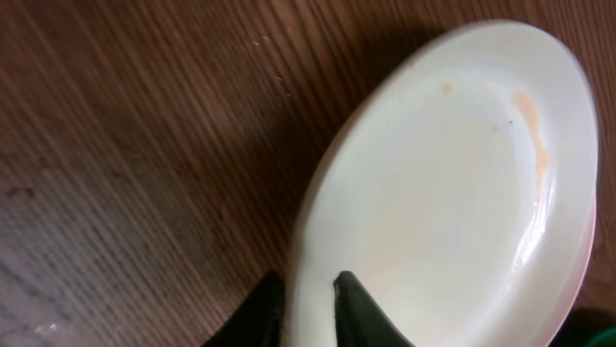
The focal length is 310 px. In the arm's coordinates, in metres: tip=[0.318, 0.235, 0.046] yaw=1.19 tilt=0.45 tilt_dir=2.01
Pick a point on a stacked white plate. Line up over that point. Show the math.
Stacked white plate: pixel (452, 193)
Going straight down, the gripper lands at: (270, 231)
Offset right in the picture ~ 0.095 m
Offset up in the picture ~ 0.015 m
Picture right, in the arm's axes = (cos(yaw), sin(yaw)) = (cos(1.19), sin(1.19)) = (0.372, 0.928)
Picture up, in the arm's axes = (-sin(yaw), cos(yaw)) = (-0.928, 0.372)
Move = offset right * picture right + offset up * picture up = 0.095 * (0.372, 0.928) + 0.015 * (-0.928, 0.372) = (0.021, 0.094) m
New position = tip + move = (0.318, 0.235) + (0.021, 0.094) = (0.339, 0.329) m
Length of the move = sqrt(0.021**2 + 0.094**2) = 0.096 m
Lined up before moving (within 0.02 m)? 0.096 >= 0.02, so no
